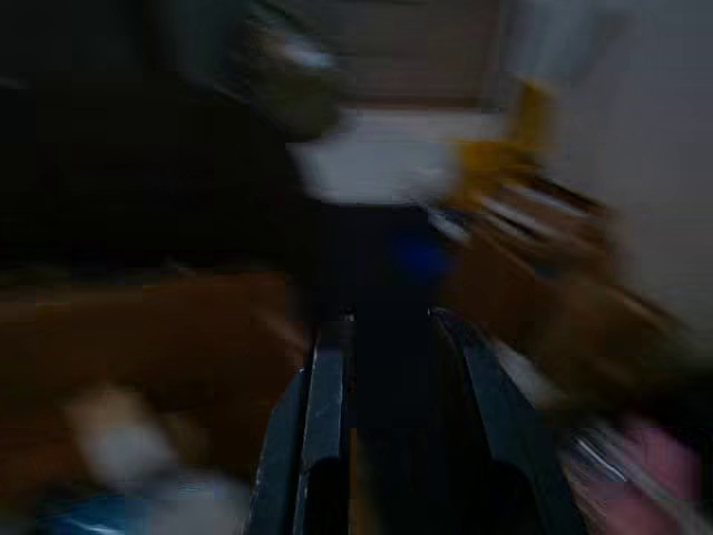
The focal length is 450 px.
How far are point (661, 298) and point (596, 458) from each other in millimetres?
529

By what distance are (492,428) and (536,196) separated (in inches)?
36.83

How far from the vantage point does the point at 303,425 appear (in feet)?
0.242

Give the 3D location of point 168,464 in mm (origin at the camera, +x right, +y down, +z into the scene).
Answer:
(-167, 182, 402)

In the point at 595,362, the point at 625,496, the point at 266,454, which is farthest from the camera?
the point at 595,362

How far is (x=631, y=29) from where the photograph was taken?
2.931ft

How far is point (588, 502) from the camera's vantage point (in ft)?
1.421

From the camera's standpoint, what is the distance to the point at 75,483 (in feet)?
1.287

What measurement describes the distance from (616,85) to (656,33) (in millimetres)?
112

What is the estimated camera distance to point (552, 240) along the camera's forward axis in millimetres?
886

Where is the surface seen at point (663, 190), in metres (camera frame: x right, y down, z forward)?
(0.572, -0.130, 0.844)

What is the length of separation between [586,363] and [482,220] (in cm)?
34.3

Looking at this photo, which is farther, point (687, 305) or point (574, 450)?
point (687, 305)

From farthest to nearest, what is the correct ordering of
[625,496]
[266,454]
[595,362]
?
[595,362]
[625,496]
[266,454]

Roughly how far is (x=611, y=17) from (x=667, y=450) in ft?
2.821

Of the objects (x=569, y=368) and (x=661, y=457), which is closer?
(x=661, y=457)

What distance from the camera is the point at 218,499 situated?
1.227 ft

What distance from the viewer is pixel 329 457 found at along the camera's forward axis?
67 millimetres

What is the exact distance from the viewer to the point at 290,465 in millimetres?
66

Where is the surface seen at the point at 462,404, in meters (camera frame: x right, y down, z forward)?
(0.018, 0.025, 0.079)

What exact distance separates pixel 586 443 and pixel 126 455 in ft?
1.506

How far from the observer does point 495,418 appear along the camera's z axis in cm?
7.2

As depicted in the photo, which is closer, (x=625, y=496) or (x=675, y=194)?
(x=625, y=496)
